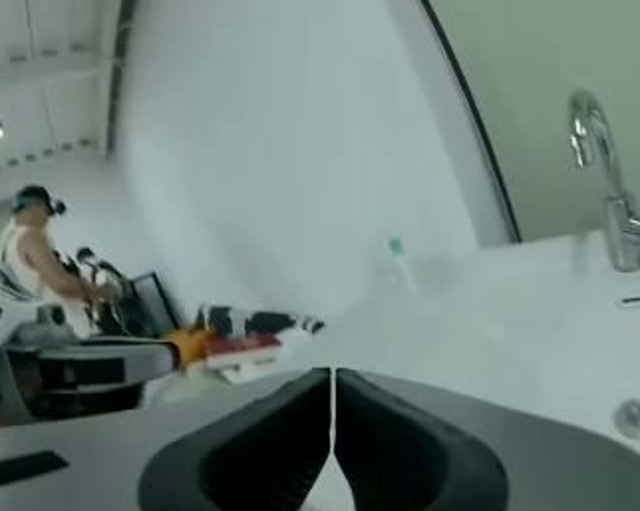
Query: Going by depth from the camera, is the spot at (x=263, y=283) the nearer one relative to the spot at (x=293, y=245)? (yes/no)
Result: No
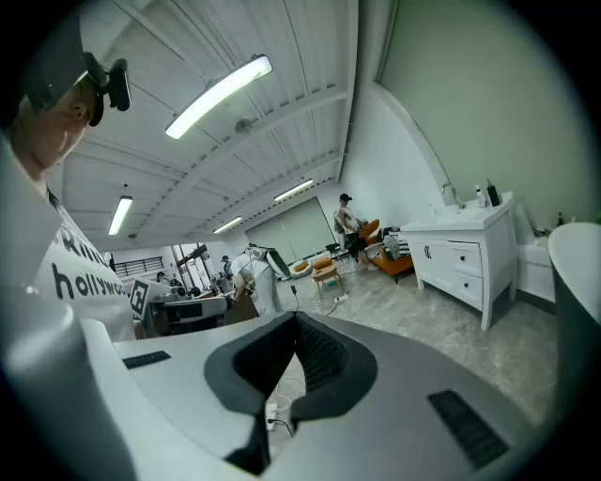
Query: Going by depth from the camera, is the spot at (x=229, y=249) the nearer one relative to the spot at (x=354, y=130)? (yes/no)
Result: No
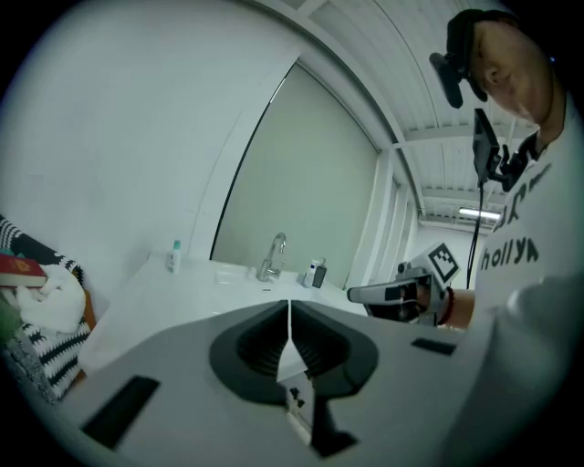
Query: Going by depth from the camera, is the spot at (x=240, y=223) the nearer one relative to the spot at (x=223, y=111)? (yes/no)
Result: No
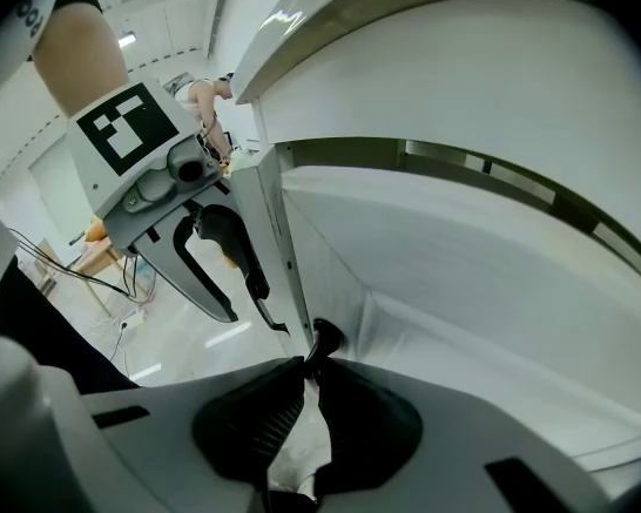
Query: Going by depth from the camera, is the spot at (x=211, y=209) the nearer one relative to the spot at (x=255, y=148)? (yes/no)
Result: Yes
